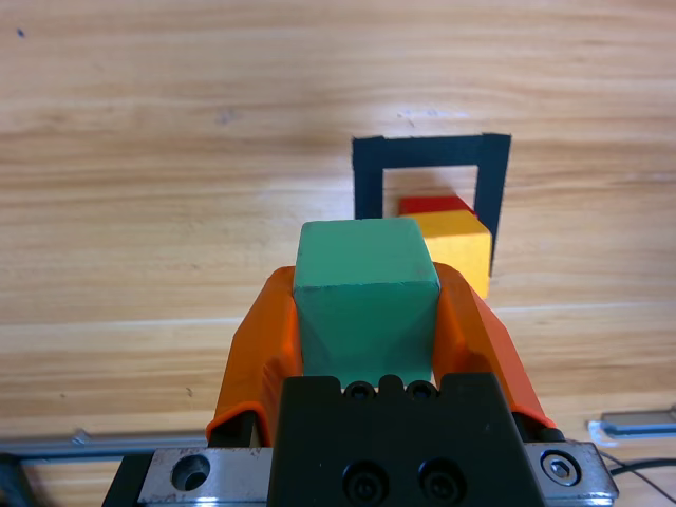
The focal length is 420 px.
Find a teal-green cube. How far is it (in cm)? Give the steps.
Pixel: (364, 280)
Edge pixels: (297, 305), (438, 298)
Size in pixels = √((438 − 297)² + (305 − 298)²) = 141 px
True size ≈ 4.0 cm
Depth = focal length × true size ÷ size in pixels = 420 × 4.0 ÷ 141 = 11.9 cm
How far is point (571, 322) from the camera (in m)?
0.326
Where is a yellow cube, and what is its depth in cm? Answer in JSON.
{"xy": [458, 240], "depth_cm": 20.7}
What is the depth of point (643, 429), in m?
0.356
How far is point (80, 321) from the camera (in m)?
0.311
